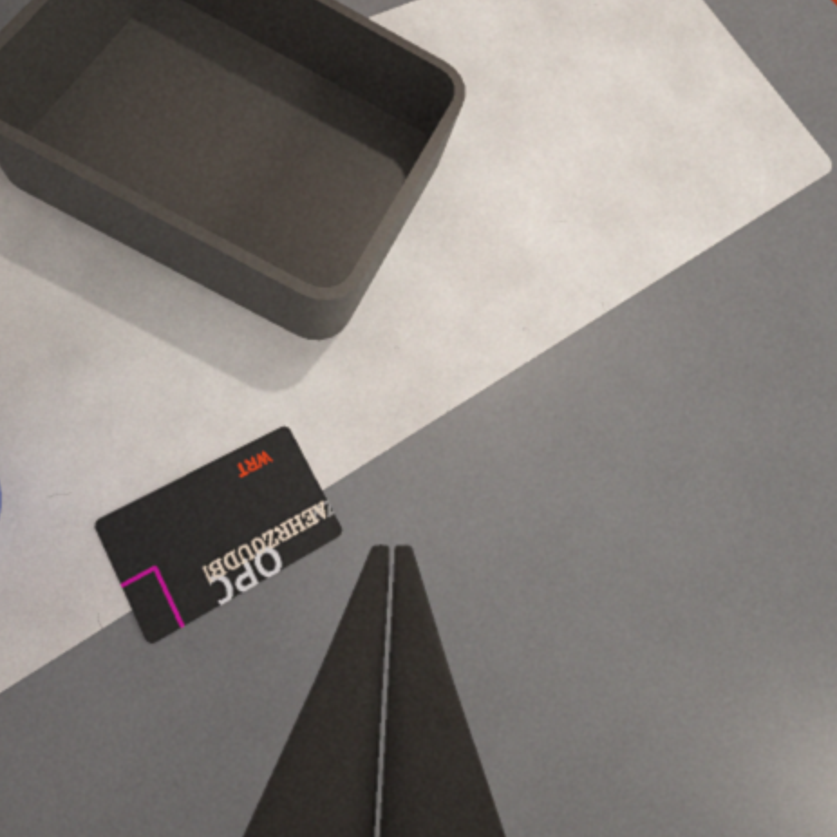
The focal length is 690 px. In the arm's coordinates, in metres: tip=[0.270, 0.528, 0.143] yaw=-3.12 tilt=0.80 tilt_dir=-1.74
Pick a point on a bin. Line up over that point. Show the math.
Bin: at (216, 116)
Spot straight below the gripper: (330, 563)
Offset right in the picture ≈ -0.068 m
Offset up in the picture ≈ 0.212 m
Picture right, in the arm's axes = (cos(yaw), sin(yaw)) = (cos(-3.12), sin(-3.12)) = (-1.000, -0.022)
Picture up, in the arm's axes = (-sin(yaw), cos(yaw)) = (0.022, -1.000)
Move = offset right · picture right + offset up · picture up = -0.068 · (-1.000, -0.022) + 0.212 · (0.022, -1.000) = (0.073, -0.211) m
New position = tip + move = (0.270, 0.528) + (0.073, -0.211) = (0.343, 0.317) m
Length of the move = √(0.073² + (-0.211)²) = 0.223 m
Lined up to begin with (within 0.02 m)? 0.223 ≥ 0.02, so no
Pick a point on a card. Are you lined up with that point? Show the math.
Card: at (216, 532)
Spot straight below the gripper: (330, 563)
Offset right in the picture ≈ -0.048 m
Offset up in the picture ≈ 0.012 m
Picture right, in the arm's axes = (cos(yaw), sin(yaw)) = (cos(-3.12), sin(-3.12)) = (-1.000, -0.022)
Picture up, in the arm's axes = (-sin(yaw), cos(yaw)) = (0.022, -1.000)
Move = offset right · picture right + offset up · picture up = -0.048 · (-1.000, -0.022) + 0.012 · (0.022, -1.000) = (0.048, -0.011) m
New position = tip + move = (0.270, 0.528) + (0.048, -0.011) = (0.318, 0.517) m
Length of the move = √(0.048² + (-0.011)²) = 0.049 m
Lined up (within 0.02 m)? 0.049 ≥ 0.02, so no
